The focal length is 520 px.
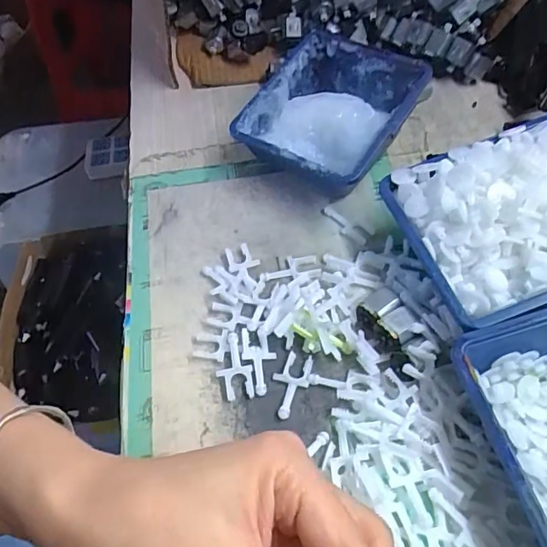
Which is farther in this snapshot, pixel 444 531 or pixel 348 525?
pixel 444 531

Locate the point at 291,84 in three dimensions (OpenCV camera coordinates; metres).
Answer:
(0.014, -0.152, 0.415)

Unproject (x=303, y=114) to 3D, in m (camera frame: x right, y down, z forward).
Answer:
(0.024, -0.126, 0.408)

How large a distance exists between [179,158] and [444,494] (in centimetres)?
32.3

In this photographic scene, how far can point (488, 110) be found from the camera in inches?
17.74

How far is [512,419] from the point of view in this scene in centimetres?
27.5

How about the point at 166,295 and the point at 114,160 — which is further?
the point at 114,160

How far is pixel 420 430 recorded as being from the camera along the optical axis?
0.278 m

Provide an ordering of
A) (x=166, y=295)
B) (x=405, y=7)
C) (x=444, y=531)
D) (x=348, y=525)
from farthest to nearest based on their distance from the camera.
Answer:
(x=405, y=7) > (x=166, y=295) > (x=444, y=531) > (x=348, y=525)

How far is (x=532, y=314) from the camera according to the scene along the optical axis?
27.4 cm

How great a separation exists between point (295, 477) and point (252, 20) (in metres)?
0.481

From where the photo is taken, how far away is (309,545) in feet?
0.529

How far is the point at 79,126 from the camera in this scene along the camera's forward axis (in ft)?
3.509

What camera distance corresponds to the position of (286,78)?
40.7cm

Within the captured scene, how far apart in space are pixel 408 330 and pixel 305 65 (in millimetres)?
248

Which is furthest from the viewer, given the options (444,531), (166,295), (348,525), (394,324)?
(166,295)

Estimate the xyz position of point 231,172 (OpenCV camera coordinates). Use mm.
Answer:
(-34, -83, 421)

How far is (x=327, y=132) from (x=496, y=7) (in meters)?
0.226

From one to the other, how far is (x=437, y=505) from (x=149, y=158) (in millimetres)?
338

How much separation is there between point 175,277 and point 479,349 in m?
0.201

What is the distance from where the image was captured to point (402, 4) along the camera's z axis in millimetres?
487

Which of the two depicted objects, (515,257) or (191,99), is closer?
(515,257)

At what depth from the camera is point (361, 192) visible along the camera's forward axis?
1.332 ft
